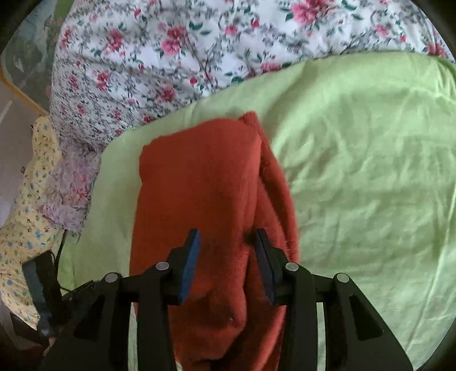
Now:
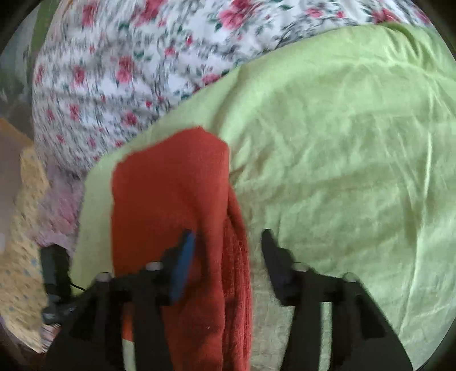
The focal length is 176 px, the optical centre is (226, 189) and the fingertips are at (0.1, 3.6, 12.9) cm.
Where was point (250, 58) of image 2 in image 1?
[316, 56]
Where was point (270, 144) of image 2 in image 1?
[333, 147]
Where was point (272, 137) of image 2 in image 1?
[335, 141]
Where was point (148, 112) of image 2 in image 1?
[191, 89]
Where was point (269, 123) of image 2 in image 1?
[334, 126]
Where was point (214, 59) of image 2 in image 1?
[278, 48]
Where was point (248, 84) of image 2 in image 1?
[316, 82]
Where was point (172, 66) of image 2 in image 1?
[230, 46]
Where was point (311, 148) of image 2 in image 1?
[369, 159]
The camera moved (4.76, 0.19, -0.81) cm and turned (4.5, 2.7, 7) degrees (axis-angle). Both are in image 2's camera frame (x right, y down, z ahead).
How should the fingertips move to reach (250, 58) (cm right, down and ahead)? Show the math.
Same point in image 1: (316, 56)
Lens distortion: too large to triangulate
Depth ≈ 16.1 cm
Right of the camera ≈ 2.8 cm
Down from the camera ≈ -15.0 cm
From the fingertips = (right, down, depth) − fingertips = (2.8, -15.0, 16.1) − (0.1, 3.6, 12.9) = (2.7, -18.6, 3.2) cm
Is that point where the fingertips would close? no
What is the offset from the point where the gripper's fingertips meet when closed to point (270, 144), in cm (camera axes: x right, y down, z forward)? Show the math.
Same point in image 1: (333, 147)
Lens distortion: too large to triangulate
Depth ≈ 15.4 cm
Right of the camera ≈ 4.0 cm
Down from the camera ≈ -4.1 cm
From the fingertips = (right, down, depth) − fingertips = (4.0, -4.1, 15.4) − (0.1, 3.6, 12.9) = (3.9, -7.7, 2.5) cm
Is that point where the fingertips would close? no
